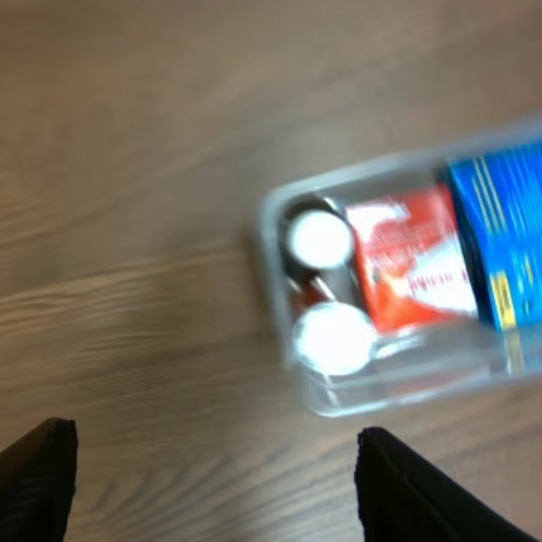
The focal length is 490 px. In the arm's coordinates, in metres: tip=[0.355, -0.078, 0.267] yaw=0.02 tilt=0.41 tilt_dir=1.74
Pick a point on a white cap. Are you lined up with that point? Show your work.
White cap: at (321, 234)
Spot straight below the gripper: (234, 298)
Offset right in the image ≈ 0.045 m
Offset up in the image ≈ 0.046 m
Image right, in the arm's axes = (cos(yaw), sin(yaw)) = (cos(0.02), sin(0.02)) = (1.000, 0.020)
Image up, in the arm's axes = (-sin(yaw), cos(yaw)) = (-0.020, 1.000)
Move = offset right * image right + offset up * image up = 0.045 * (1.000, 0.020) + 0.046 * (-0.020, 1.000) = (0.044, 0.047) m
Goal = tip + move = (0.355, -0.078) + (0.044, 0.047) = (0.399, -0.031) m
Length of the move = sqrt(0.044^2 + 0.047^2) = 0.064 m
Lined up (within 0.02 m)? 0.064 >= 0.02, so no
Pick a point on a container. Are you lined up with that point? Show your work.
Container: at (455, 356)
Spot straight below the gripper: (234, 298)
Offset right in the image ≈ 0.164 m
Offset up in the image ≈ -0.040 m
Image right, in the arm's axes = (cos(yaw), sin(yaw)) = (cos(0.02), sin(0.02)) = (1.000, 0.020)
Image up, in the arm's axes = (-sin(yaw), cos(yaw)) = (-0.020, 1.000)
Move = offset right * image right + offset up * image up = 0.164 * (1.000, 0.020) + (-0.040) * (-0.020, 1.000) = (0.165, -0.037) m
Goal = tip + move = (0.355, -0.078) + (0.165, -0.037) = (0.520, -0.115) m
Length of the move = sqrt(0.165^2 + (-0.037)^2) = 0.169 m
Lined up (within 0.02 m)? 0.169 >= 0.02, so no
